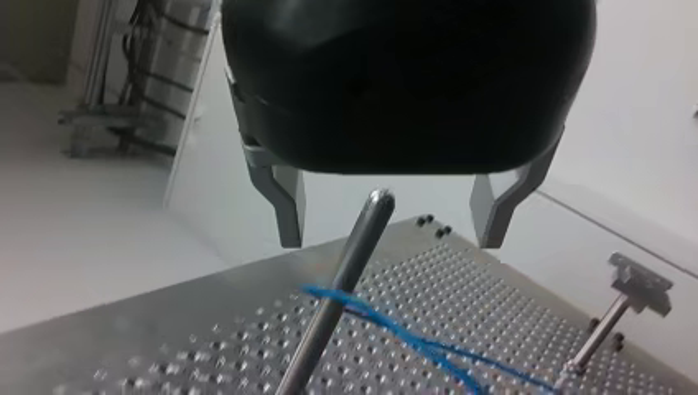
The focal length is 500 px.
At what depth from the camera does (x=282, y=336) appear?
344mm

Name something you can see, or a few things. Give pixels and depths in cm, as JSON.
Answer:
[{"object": "steel post", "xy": [333, 303], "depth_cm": 22.0}]

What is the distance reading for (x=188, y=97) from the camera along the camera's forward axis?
1833 millimetres

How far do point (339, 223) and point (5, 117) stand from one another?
53.93 inches

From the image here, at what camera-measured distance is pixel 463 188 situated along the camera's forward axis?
44.57 inches

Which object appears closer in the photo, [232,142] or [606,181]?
[606,181]

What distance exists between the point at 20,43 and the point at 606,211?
227.1 cm

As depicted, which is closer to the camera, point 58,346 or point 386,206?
point 386,206

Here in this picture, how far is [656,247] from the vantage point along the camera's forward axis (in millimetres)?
984

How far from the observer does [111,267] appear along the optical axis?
1.324 meters

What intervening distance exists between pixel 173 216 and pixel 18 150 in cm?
55.3

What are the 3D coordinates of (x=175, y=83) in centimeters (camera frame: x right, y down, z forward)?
(-65.5, -47.6, 183.4)

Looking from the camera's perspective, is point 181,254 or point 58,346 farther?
point 181,254

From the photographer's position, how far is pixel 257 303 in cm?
36.6

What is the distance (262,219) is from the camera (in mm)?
1466

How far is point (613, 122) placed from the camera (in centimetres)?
115.0

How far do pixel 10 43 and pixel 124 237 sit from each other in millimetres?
1203

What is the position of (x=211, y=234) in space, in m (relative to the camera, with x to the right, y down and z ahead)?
(-0.452, 0.067, 1.580)
